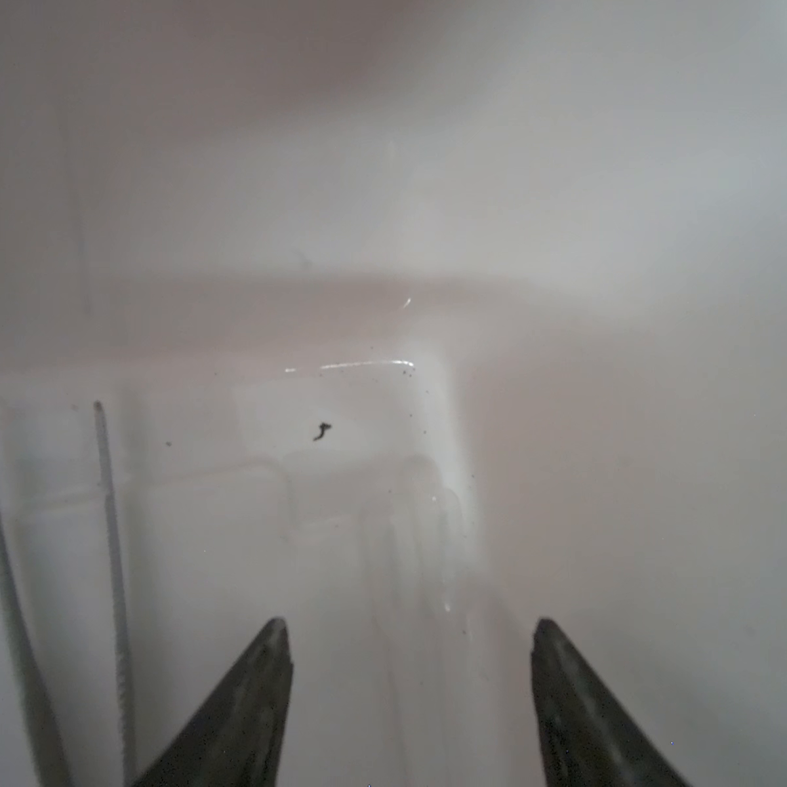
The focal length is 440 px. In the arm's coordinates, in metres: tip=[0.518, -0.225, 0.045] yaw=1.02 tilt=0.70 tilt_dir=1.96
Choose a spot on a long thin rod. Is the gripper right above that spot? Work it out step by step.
Long thin rod: at (37, 709)
Spot straight below the gripper: (361, 604)
Offset right in the picture ≈ -0.068 m
Offset up in the picture ≈ -0.008 m
Picture right, in the arm's axes = (cos(yaw), sin(yaw)) = (cos(1.02), sin(1.02)) = (0.523, 0.852)
Picture up, in the arm's axes = (-sin(yaw), cos(yaw)) = (-0.852, 0.523)
Move = offset right · picture right + offset up · picture up = -0.068 · (0.523, 0.852) + (-0.008) · (-0.852, 0.523) = (-0.029, -0.062) m
New position = tip + move = (0.518, -0.225) + (-0.029, -0.062) = (0.489, -0.287) m
Length of the move = √((-0.029)² + (-0.062)²) = 0.068 m
Lined up (within 0.02 m)? 0.068 ≥ 0.02, so no
